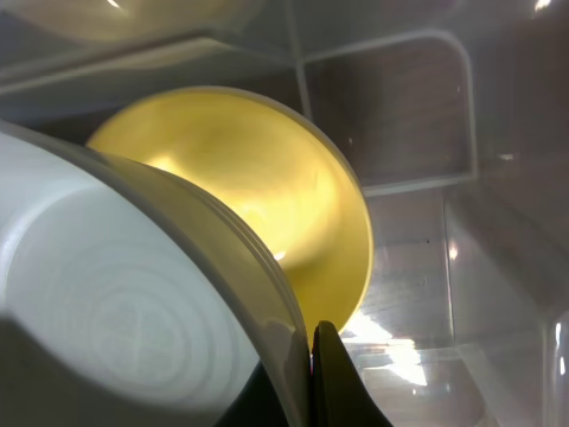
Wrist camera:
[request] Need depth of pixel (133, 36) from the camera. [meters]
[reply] approx. 0.187 m
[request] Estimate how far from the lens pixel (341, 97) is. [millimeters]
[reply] approx. 181 mm
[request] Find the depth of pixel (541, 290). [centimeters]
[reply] approx. 19.8 cm
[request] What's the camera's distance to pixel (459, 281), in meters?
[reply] approx. 0.204 m
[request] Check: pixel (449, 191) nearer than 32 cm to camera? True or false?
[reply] true
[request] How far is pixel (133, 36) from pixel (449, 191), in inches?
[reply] approx. 6.8 in
